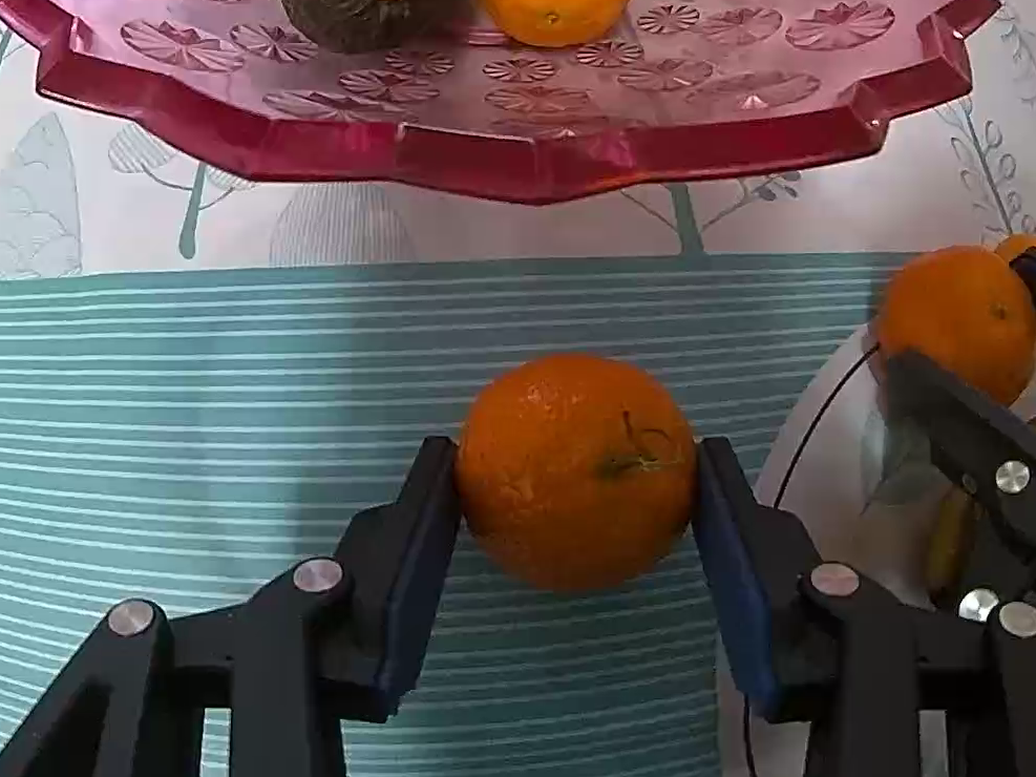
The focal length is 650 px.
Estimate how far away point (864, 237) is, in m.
0.175
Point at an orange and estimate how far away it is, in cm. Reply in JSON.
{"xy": [575, 473], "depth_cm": 10.0}
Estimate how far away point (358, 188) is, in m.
0.154
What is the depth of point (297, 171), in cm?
7.7
